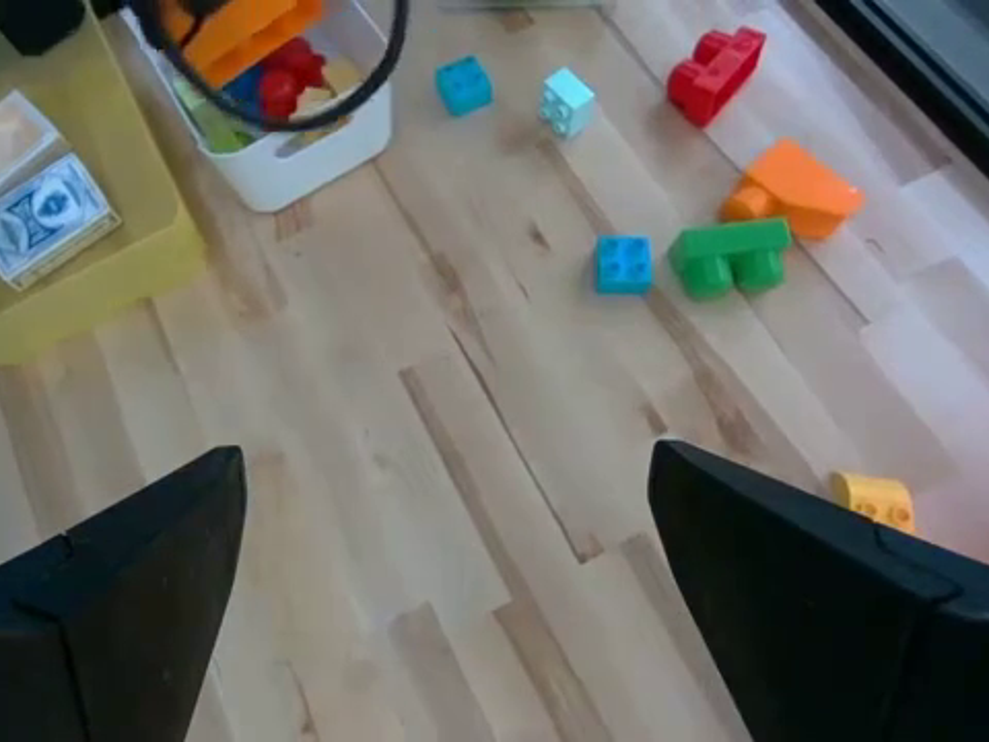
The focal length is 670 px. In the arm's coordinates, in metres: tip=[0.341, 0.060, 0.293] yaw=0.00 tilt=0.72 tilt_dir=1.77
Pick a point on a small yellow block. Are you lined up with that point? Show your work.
Small yellow block: at (878, 497)
Going straight down, the gripper lands at: (509, 572)
Error right in the image: about 0.202 m
Error up in the image: about 0.037 m
Image right, in the arm's axes = (cos(yaw), sin(yaw)) = (cos(0.00), sin(0.00)) = (1.000, 0.000)
Image up, in the arm's axes = (-sin(yaw), cos(yaw)) = (0.000, 1.000)
Move = error right * image right + error up * image up = 0.202 * (1.000, 0.000) + 0.037 * (0.000, 1.000) = (0.202, 0.037) m
Target = tip + move = (0.341, 0.060) + (0.202, 0.037) = (0.543, 0.097) m
Length of the move = sqrt(0.202^2 + 0.037^2) = 0.205 m
Lined up (within 0.02 m)? 0.205 >= 0.02, so no
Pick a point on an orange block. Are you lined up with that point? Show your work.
Orange block: at (790, 188)
Going straight down, the gripper lands at: (509, 572)
Error right in the image: about 0.186 m
Error up in the image: about 0.226 m
Image right, in the arm's axes = (cos(yaw), sin(yaw)) = (cos(0.00), sin(0.00)) = (1.000, 0.000)
Image up, in the arm's axes = (-sin(yaw), cos(yaw)) = (0.000, 1.000)
Move = error right * image right + error up * image up = 0.186 * (1.000, 0.000) + 0.226 * (0.000, 1.000) = (0.186, 0.226) m
Target = tip + move = (0.341, 0.060) + (0.186, 0.226) = (0.527, 0.286) m
Length of the move = sqrt(0.186^2 + 0.226^2) = 0.293 m
Lined up (within 0.02 m)? 0.293 >= 0.02, so no
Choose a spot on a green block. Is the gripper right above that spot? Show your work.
Green block: at (726, 254)
Going straight down, the gripper lands at: (509, 572)
Error right in the image: about 0.141 m
Error up in the image: about 0.184 m
Image right, in the arm's axes = (cos(yaw), sin(yaw)) = (cos(0.00), sin(0.00)) = (1.000, 0.000)
Image up, in the arm's axes = (-sin(yaw), cos(yaw)) = (0.000, 1.000)
Move = error right * image right + error up * image up = 0.141 * (1.000, 0.000) + 0.184 * (0.000, 1.000) = (0.141, 0.184) m
Target = tip + move = (0.341, 0.060) + (0.141, 0.184) = (0.482, 0.244) m
Length of the move = sqrt(0.141^2 + 0.184^2) = 0.232 m
Lined up (within 0.02 m)? 0.232 >= 0.02, so no
